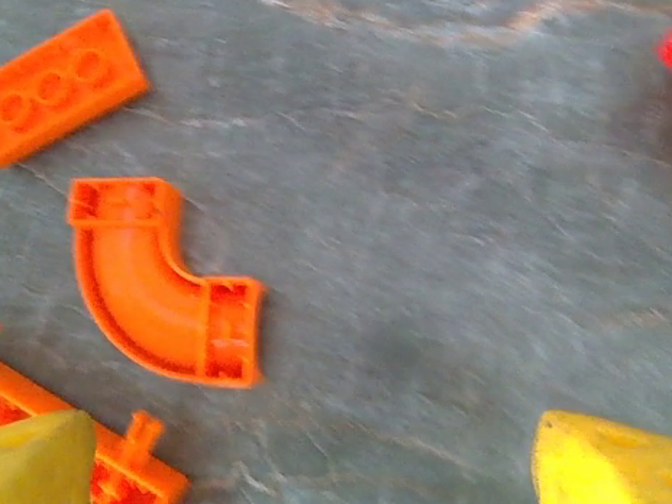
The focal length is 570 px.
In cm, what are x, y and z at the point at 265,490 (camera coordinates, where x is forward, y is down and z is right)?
(18.0, 7.5, -2.2)

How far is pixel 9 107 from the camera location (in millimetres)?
200

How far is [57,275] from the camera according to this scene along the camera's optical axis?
7.78 inches

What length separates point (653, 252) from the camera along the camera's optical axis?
18.0 cm

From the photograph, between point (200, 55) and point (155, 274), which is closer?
point (155, 274)

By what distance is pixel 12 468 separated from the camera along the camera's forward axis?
0.070 metres

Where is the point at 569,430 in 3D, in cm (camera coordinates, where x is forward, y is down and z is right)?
(8.4, 2.6, 3.4)

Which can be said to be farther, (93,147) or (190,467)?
(93,147)

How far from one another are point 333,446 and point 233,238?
75mm

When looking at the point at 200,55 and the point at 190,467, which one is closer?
the point at 190,467

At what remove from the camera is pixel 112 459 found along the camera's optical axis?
163 mm

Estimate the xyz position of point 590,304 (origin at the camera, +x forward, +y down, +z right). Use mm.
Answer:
(179, 16, 79)

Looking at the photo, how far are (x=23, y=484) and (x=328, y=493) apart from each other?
121mm

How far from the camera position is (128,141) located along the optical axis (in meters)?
0.203

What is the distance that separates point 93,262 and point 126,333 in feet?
0.088

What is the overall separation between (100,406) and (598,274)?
16.8 cm

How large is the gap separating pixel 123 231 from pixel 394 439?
11.0cm

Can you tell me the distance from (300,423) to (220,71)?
0.416 feet

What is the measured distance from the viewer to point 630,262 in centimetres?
18.0

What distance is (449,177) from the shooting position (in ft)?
0.623

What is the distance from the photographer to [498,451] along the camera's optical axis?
175 mm
